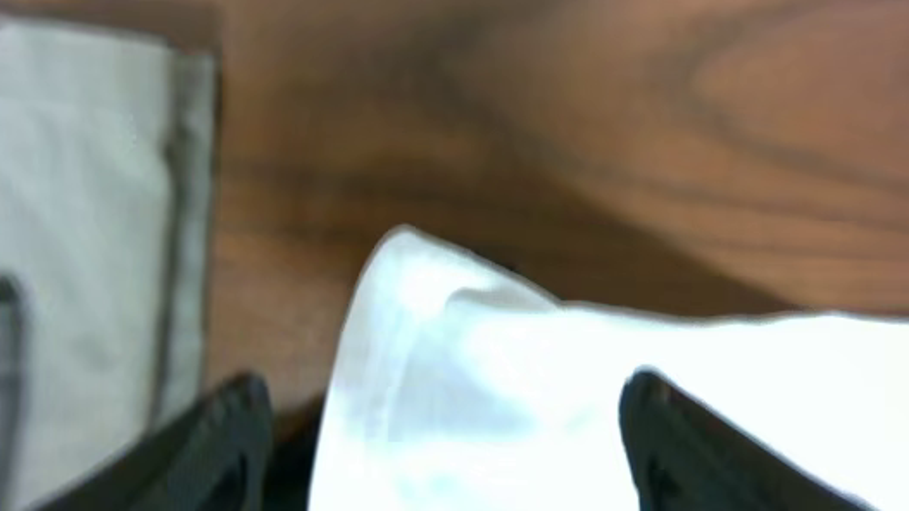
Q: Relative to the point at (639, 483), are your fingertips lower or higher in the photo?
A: Higher
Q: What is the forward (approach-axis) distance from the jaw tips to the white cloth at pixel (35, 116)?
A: 6.9 centimeters
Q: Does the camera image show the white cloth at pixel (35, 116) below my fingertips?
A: No
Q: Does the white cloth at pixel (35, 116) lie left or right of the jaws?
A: Left
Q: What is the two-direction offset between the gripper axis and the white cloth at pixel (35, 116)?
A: 10.7 centimeters to the left / 2.8 centimeters up
